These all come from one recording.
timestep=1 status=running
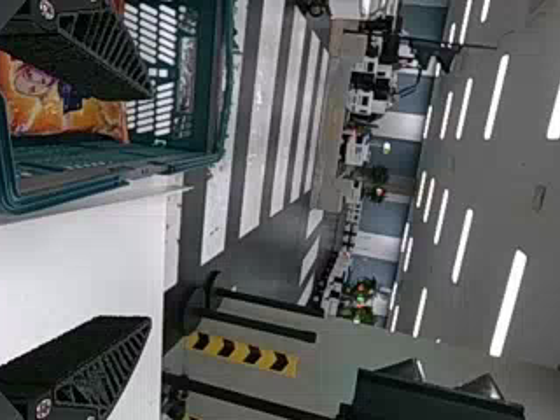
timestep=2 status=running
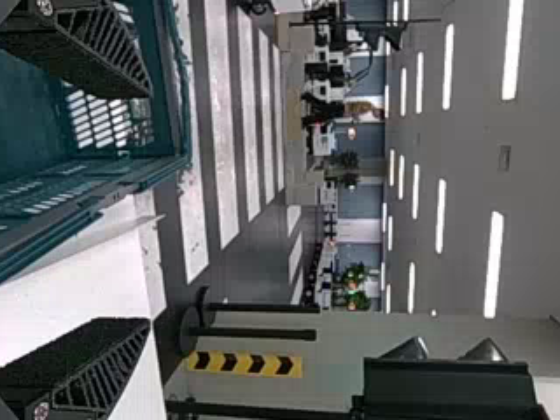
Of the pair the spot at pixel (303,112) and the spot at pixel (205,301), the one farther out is the spot at pixel (303,112).
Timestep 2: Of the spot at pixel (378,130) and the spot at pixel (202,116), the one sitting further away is the spot at pixel (378,130).
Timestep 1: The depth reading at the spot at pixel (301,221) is 6.17 metres.
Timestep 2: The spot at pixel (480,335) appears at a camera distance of 2.68 metres.
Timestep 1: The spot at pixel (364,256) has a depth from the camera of 12.60 metres.
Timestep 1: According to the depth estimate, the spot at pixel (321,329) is 2.98 metres from the camera.
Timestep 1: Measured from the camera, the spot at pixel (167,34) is 0.46 metres away.
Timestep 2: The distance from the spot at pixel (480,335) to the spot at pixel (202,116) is 2.61 metres.
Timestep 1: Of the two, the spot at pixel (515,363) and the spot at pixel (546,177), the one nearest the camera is the spot at pixel (515,363).
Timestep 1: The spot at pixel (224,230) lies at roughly 3.04 metres from the camera.
